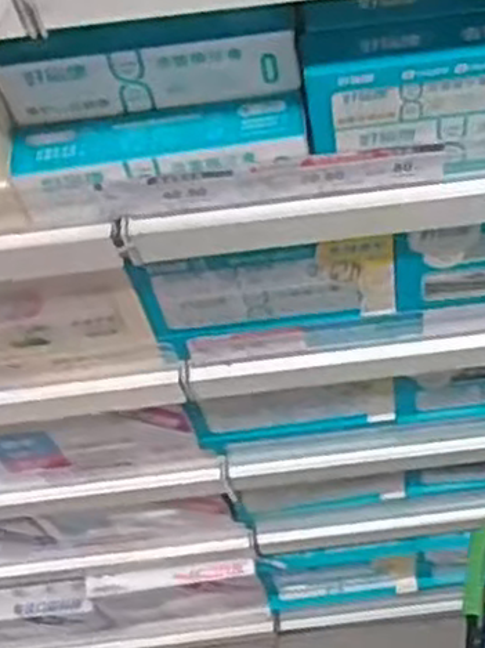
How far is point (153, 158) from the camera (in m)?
0.672
